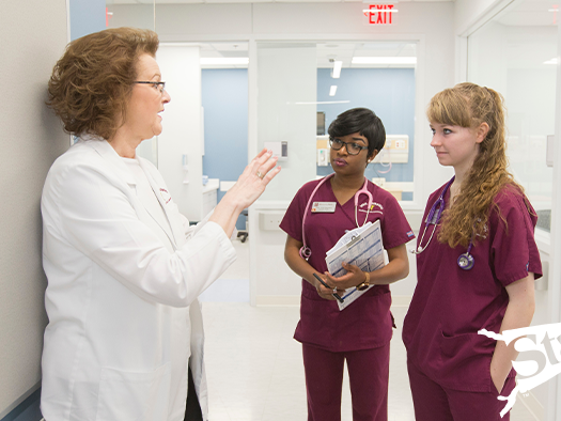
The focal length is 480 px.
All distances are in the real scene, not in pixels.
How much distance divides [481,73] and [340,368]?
9.68ft

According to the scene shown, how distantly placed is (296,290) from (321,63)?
2202mm

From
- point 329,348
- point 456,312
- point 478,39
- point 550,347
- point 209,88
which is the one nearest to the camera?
point 456,312

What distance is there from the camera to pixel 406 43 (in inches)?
177

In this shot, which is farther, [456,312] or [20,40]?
[456,312]

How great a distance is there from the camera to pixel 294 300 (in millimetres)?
4689

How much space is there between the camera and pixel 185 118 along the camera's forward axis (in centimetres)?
690

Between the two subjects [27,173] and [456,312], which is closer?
[27,173]

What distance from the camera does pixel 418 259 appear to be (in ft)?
5.22

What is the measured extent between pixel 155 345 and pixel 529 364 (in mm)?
2242

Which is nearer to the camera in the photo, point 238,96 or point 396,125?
point 396,125

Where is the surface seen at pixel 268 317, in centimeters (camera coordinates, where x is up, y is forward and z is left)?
(-98, 435, 11)

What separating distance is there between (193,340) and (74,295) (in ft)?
1.45

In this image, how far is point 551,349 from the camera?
2.43 meters

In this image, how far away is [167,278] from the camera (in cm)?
97

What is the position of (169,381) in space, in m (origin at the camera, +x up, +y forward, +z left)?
(-0.41, 1.15, 0.27)

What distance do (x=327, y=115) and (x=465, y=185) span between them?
11.0ft

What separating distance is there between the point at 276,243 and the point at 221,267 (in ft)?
11.8

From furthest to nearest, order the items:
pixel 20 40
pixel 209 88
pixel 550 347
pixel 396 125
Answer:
1. pixel 209 88
2. pixel 396 125
3. pixel 550 347
4. pixel 20 40

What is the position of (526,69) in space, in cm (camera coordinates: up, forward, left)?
(85, 284, -149)

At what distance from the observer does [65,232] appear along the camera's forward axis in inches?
39.4

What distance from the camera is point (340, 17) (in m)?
4.43

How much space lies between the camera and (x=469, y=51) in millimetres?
4151
